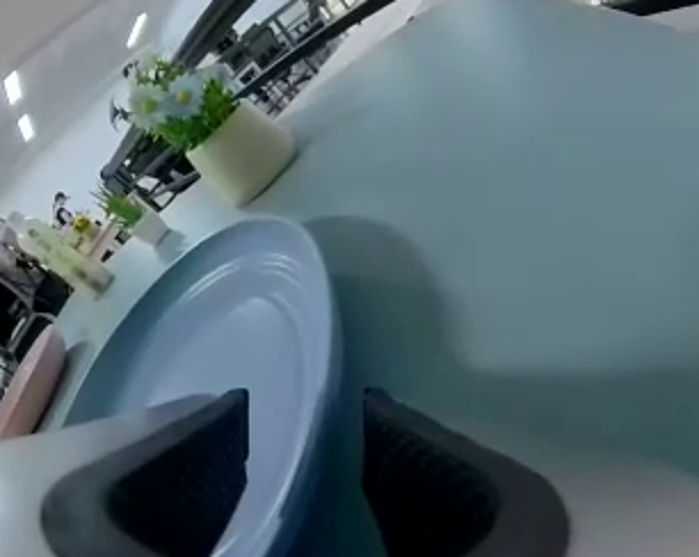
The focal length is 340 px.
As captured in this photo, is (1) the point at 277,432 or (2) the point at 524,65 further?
(2) the point at 524,65

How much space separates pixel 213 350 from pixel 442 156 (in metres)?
0.173

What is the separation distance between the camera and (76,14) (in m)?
1.756

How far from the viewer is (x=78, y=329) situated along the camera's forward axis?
0.512 metres

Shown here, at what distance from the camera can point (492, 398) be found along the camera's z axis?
4.24 inches

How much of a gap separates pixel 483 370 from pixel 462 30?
0.339 meters

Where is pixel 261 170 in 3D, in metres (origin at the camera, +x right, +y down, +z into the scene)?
(-0.087, -0.108, 0.326)

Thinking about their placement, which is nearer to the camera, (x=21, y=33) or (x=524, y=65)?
(x=524, y=65)

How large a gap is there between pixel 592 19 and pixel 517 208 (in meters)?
0.183

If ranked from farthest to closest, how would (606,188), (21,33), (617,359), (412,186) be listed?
1. (21,33)
2. (412,186)
3. (606,188)
4. (617,359)

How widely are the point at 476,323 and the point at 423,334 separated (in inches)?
0.84

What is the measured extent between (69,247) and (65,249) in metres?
0.011

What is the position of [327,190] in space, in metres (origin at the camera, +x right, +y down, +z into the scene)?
(-0.016, -0.067, 0.257)

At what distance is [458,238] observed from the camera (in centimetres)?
15.4

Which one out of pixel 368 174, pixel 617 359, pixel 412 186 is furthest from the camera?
pixel 368 174

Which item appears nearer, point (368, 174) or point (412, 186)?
point (412, 186)

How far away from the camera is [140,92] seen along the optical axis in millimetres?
216

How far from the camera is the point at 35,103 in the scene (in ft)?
10.956

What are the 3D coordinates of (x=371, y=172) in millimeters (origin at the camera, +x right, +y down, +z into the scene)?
(16, -74, 235)

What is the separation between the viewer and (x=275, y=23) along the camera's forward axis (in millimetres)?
3483

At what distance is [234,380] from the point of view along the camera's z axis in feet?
0.519

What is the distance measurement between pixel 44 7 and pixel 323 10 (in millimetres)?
3733

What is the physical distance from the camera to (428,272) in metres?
0.154
